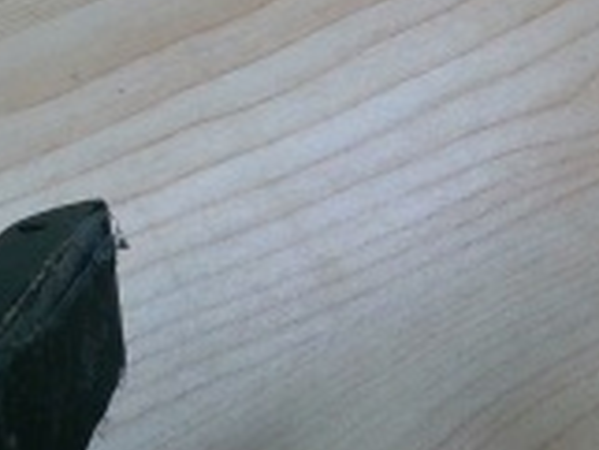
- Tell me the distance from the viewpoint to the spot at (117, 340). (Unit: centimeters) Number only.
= 12.4
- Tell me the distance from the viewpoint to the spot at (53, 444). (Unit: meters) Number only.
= 0.085
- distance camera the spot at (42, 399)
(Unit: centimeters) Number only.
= 8.3
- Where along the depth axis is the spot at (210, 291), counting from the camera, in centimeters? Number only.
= 13.3
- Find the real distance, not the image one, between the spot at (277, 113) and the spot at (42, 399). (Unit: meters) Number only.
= 0.081
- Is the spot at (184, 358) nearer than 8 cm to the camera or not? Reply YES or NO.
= NO.
